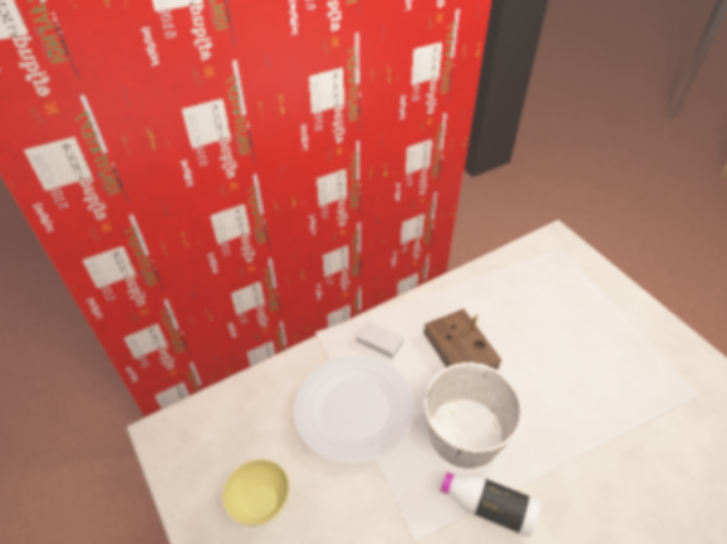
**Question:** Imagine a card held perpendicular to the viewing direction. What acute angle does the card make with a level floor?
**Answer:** 43 degrees

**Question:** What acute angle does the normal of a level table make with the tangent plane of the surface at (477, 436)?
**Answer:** 90 degrees

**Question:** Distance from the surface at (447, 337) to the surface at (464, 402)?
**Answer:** 5 in

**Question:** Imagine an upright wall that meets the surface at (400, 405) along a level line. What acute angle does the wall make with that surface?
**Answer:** 73 degrees

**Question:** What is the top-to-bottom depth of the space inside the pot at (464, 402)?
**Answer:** 3 in

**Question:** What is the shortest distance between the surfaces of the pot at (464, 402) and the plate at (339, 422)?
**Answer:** 1 in

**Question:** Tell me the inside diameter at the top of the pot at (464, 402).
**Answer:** 6 in

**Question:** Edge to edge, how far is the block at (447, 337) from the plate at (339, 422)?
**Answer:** 3 in

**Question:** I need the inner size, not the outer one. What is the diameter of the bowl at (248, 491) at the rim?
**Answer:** 3 in

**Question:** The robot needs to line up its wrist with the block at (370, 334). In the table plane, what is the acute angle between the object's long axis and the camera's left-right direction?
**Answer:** 31 degrees

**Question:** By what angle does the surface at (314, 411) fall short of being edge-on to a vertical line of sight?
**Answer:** 72 degrees

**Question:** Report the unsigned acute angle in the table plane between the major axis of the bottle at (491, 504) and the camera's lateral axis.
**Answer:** 25 degrees

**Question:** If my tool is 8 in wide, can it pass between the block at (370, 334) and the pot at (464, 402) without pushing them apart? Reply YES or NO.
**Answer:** NO

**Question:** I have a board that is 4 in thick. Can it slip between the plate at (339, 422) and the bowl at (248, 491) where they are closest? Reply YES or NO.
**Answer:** NO

